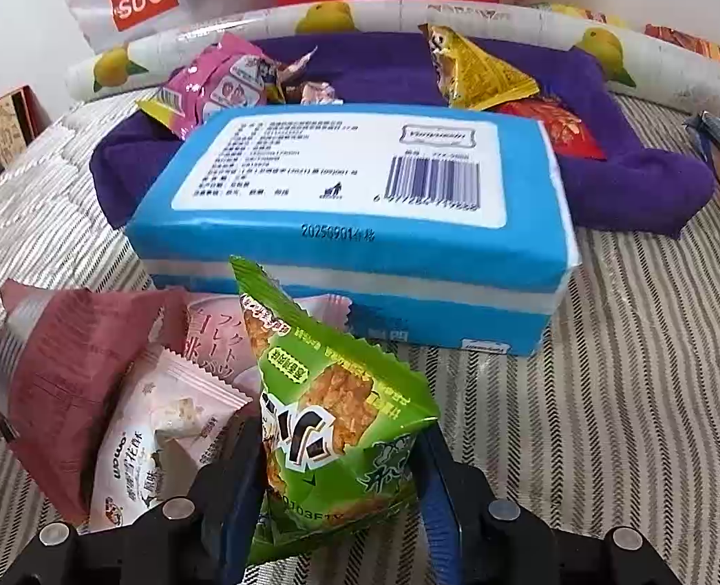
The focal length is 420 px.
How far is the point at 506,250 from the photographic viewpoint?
0.12 meters

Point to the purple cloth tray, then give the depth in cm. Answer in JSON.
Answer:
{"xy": [641, 184], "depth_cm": 17.3}

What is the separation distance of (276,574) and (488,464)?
0.08 meters

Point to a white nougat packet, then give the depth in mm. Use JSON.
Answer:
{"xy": [167, 437], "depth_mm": 110}

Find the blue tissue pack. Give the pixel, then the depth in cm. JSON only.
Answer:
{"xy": [367, 210], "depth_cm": 12.6}

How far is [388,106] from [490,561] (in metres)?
0.17

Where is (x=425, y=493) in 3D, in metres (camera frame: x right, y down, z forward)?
(0.016, 0.047, 0.091)

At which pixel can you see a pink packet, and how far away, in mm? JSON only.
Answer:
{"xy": [209, 86], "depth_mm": 236}

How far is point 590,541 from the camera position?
0.07 metres

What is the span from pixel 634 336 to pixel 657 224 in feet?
0.25

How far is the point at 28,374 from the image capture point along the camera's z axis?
10.0 centimetres

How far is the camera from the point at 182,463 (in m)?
0.11

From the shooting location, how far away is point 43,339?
10.6 cm

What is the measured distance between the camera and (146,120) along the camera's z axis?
250 millimetres

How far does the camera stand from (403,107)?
0.17m

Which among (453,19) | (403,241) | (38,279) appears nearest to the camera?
(403,241)

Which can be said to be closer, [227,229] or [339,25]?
[227,229]

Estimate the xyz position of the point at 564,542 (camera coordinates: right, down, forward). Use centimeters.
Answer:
(4.1, 4.9, 6.6)

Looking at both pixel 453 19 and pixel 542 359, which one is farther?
pixel 453 19

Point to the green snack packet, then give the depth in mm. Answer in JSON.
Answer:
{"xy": [333, 416], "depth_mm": 83}

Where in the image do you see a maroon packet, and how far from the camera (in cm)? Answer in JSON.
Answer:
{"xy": [58, 389], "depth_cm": 10.7}

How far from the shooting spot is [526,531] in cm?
6.7

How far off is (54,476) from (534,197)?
0.19 meters
